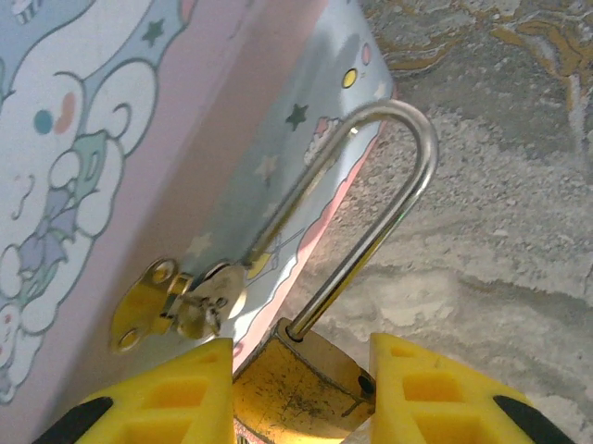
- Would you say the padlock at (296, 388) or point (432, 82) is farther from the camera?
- Point (432, 82).
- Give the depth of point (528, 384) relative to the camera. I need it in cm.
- 9.5 cm.
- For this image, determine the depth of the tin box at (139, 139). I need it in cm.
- 6.4 cm.
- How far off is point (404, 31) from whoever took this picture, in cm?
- 12.6 cm.
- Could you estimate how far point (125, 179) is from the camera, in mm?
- 64 mm.
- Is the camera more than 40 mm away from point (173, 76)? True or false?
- True.
